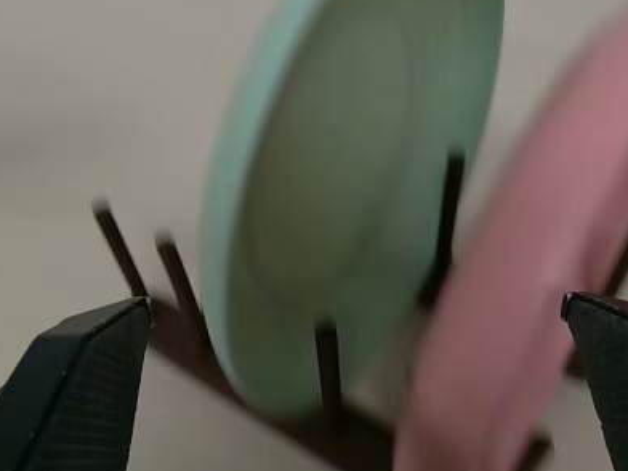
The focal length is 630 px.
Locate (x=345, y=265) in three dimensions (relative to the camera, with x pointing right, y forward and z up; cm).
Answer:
(1.3, 25.8, -1.2)

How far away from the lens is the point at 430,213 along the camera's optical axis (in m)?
0.30

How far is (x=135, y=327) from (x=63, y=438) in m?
0.03

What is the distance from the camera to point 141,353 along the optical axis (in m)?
0.10

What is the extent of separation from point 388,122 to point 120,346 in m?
0.18

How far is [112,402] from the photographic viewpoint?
8.2 cm

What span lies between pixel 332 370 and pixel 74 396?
17.4 cm

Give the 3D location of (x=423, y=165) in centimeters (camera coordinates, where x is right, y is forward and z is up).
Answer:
(4.8, 28.2, 3.0)

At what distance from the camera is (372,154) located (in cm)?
24.9

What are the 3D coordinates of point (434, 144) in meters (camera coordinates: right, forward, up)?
(0.053, 0.284, 0.039)

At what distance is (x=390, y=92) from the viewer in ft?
0.80

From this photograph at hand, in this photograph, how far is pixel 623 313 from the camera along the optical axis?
9.1 centimetres

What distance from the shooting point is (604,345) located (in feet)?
0.31

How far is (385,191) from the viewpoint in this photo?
0.27m

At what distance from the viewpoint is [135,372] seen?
0.09 metres
